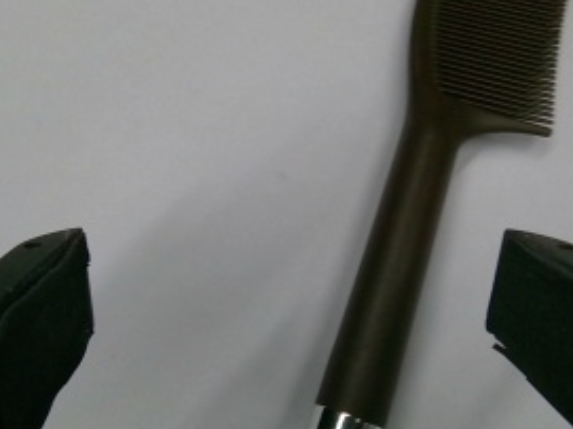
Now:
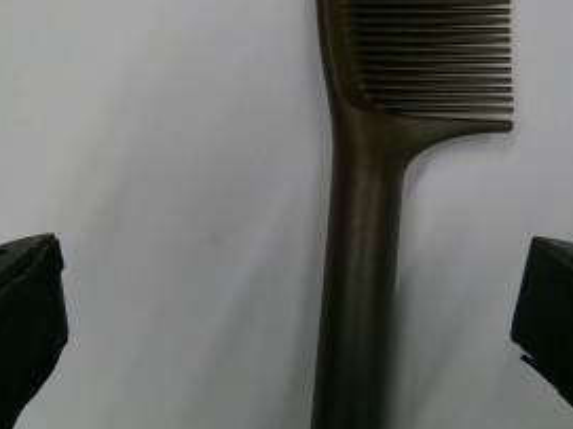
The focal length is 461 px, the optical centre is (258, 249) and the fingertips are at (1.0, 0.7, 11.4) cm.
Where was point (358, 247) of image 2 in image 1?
[411, 200]
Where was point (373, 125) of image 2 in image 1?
[440, 103]
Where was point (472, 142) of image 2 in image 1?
[516, 141]
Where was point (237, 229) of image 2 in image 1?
[303, 172]
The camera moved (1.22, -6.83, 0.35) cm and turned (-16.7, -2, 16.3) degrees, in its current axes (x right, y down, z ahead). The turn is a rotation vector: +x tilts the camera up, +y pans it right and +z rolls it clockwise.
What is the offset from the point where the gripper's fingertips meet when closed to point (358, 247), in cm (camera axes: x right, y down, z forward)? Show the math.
Match in image 1: (411, 200)
Lens distortion: small
Corrected for the turn = (411, 200) rotated by (16.7, 2, -16.3) degrees = (402, 6)
Disparity in y = 6 - 247 = -241 px
Pixels from centre = 6 - 249 = -243 px
Depth = (focal length * move down - pixels from centre * move ahead) / disparity = (461 * (-6.83) - (-243) * 0.35) / (-241) = (-3148.63 - (-85.05)) / (-241) = -3063.58 / (-241) = 12.7 cm
Right of the camera = (x - centre x) * depth / focal length = (358 - 258) * 12.7 / 461 = 2.8 cm
Down from the camera = (y - centre y) * depth / focal length = (247 - 249) * 12.7 / 461 = -0.1 cm
From the fingertips = (right, down, depth) - fingertips = (2.8, -0.1, 12.7) - (1.0, 0.7, 11.4) = (1.8, -0.8, 1.3) cm
Would closing now pinch that exact spot? no
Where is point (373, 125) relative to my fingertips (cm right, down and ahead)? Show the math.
Match in image 1: (440, 103)
Lens distortion: small
Corrected for the turn = (440, 103) rotated by (16.7, 2, -16.3) degrees = (413, -128)
Disparity in y = -128 - 125 = -253 px
Pixels from centre = -128 - 249 = -377 px
Depth = (focal length * move down - pixels from centre * move ahead) / disparity = (461 * (-6.83) - (-377) * 0.35) / (-253) = (-3148.63 - (-131.95)) / (-253) = -3016.68 / (-253) = 11.9 cm
Right of the camera = (x - centre x) * depth / focal length = (373 - 258) * 11.9 / 461 = 3.0 cm
Down from the camera = (y - centre y) * depth / focal length = (125 - 249) * 11.9 / 461 = -3.2 cm
From the fingertips = (right, down, depth) - fingertips = (3.0, -3.2, 11.9) - (1.0, 0.7, 11.4) = (2.0, -3.9, 0.5) cm
Would closing now pinch that exact spot? no
